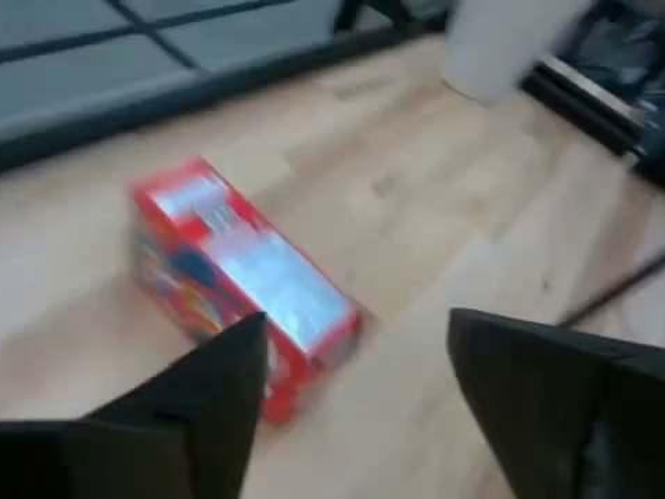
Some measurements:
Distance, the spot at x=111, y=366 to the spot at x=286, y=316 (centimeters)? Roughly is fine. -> 10 centimeters.
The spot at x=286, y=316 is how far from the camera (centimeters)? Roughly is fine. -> 20 centimeters.
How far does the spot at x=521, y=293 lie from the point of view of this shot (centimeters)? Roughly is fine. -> 38 centimeters.
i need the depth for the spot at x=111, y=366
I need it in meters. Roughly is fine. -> 0.22 meters.
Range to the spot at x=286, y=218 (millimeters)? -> 341 millimeters.
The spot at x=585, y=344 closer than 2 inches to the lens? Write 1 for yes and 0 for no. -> 0
